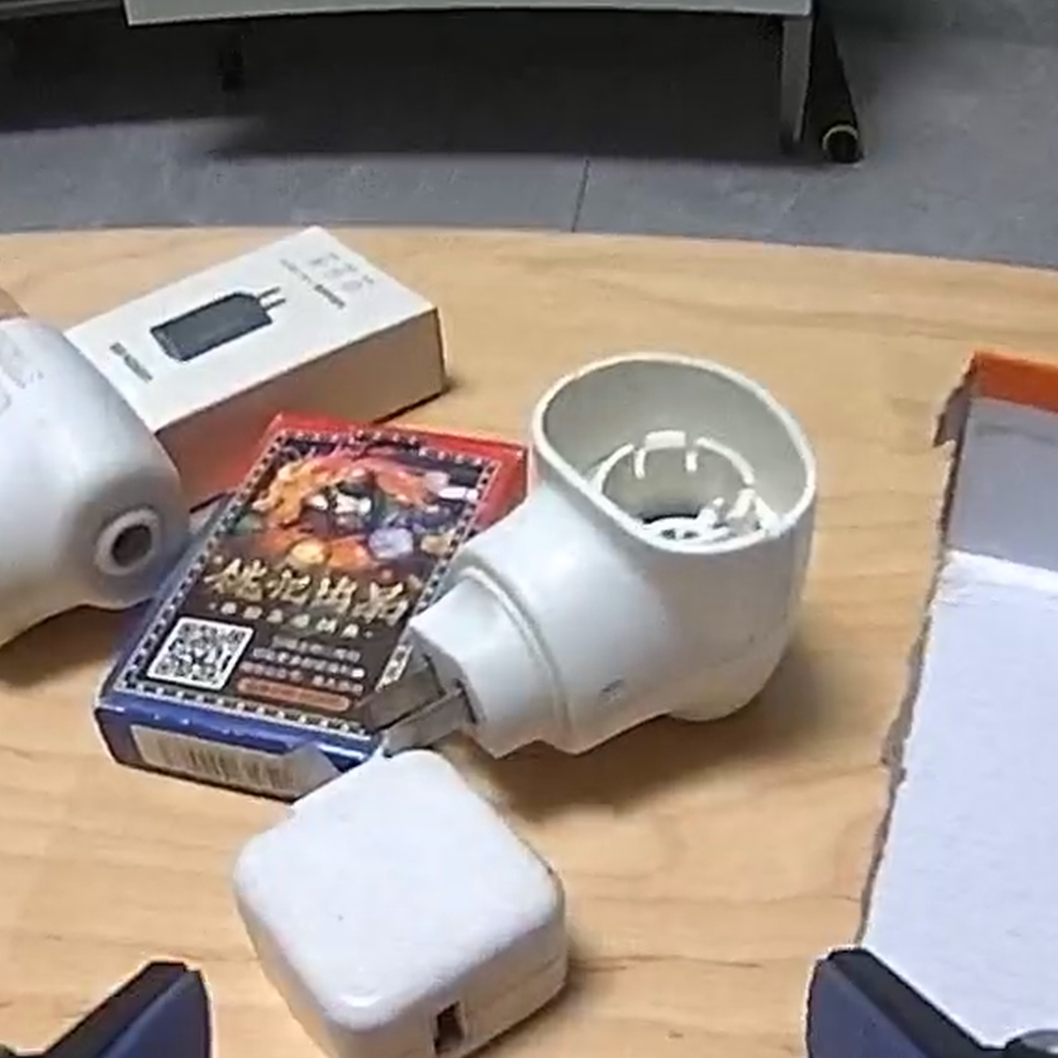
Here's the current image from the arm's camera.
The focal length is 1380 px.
Is the width of the white charger cube at pixel [399, 919] under 2 cm? Answer in JSON. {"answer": false}
Down or up: in the picture, where is the card pack at pixel [312, 623] compared with the white charger cube at pixel [399, 919]? Answer in JSON. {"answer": "up"}
